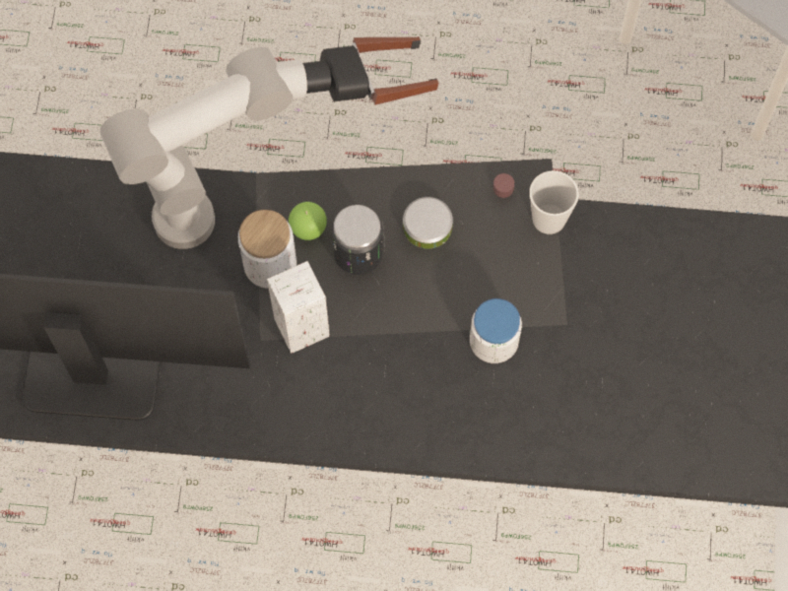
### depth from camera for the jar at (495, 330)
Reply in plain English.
The depth is 2.91 m.

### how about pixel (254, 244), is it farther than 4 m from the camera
No

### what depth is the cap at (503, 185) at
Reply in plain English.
Depth: 3.08 m.

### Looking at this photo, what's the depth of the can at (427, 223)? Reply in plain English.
Its depth is about 3.05 m.

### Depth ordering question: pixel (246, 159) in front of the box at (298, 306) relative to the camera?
No

